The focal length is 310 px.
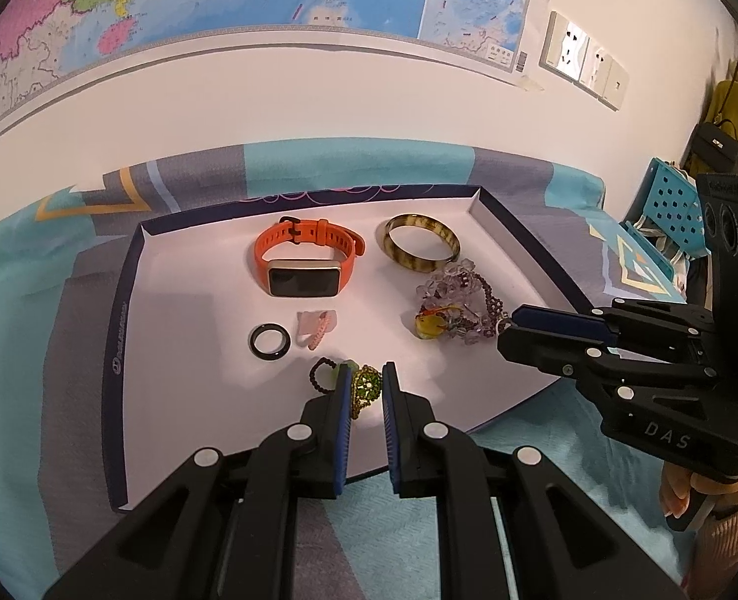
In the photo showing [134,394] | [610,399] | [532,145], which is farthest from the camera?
[532,145]

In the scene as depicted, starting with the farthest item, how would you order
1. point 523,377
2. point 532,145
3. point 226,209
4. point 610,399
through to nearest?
point 532,145, point 226,209, point 523,377, point 610,399

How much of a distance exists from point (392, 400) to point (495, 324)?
0.12 meters

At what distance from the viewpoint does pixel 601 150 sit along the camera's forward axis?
0.40 meters

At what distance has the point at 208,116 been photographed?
0.20m

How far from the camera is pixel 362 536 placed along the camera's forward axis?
0.342 feet

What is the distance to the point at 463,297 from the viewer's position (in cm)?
19.0

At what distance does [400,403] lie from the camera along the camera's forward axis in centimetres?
9.3

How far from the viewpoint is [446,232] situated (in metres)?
0.24

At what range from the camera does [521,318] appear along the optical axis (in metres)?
0.15

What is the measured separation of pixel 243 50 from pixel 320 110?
9.6 centimetres

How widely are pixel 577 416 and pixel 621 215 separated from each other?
0.77 meters

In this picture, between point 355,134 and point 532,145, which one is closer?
point 355,134

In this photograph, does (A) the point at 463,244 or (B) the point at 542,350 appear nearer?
(B) the point at 542,350

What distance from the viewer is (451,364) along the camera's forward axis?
0.554ft

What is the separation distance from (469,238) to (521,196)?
0.671 ft

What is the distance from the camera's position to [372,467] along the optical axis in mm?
126

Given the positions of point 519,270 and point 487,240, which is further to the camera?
point 487,240

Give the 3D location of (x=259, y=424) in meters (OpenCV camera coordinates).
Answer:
(-0.052, 0.059, 0.129)

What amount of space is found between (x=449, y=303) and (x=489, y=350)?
40 mm

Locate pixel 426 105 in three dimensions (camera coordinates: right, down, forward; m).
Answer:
(0.062, -0.204, 0.270)

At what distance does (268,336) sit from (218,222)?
3.89 inches

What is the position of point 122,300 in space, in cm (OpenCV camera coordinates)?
(-14.0, 0.1, 13.1)
